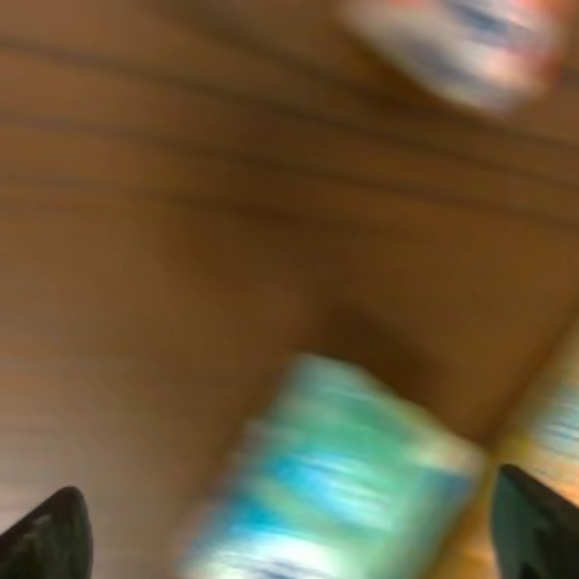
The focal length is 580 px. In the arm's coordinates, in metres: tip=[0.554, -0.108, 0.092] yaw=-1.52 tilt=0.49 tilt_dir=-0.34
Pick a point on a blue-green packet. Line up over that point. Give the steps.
Blue-green packet: pixel (355, 477)
Spot straight below the gripper: (215, 427)
Error right in the picture: about 0.037 m
Error up in the picture: about -0.010 m
Picture right, in the arm's axes = (cos(yaw), sin(yaw)) = (cos(-1.52), sin(-1.52)) = (0.051, -0.999)
Picture up, in the arm's axes = (-sin(yaw), cos(yaw)) = (0.999, 0.051)
Move = error right * picture right + error up * picture up = 0.037 * (0.051, -0.999) + (-0.010) * (0.999, 0.051) = (-0.008, -0.037) m
Goal = tip + move = (0.554, -0.108) + (-0.008, -0.037) = (0.546, -0.145) m
Length of the move = sqrt((-0.008)^2 + (-0.037)^2) = 0.038 m
Already lined up (within 0.02 m)? 0.038 >= 0.02, so no
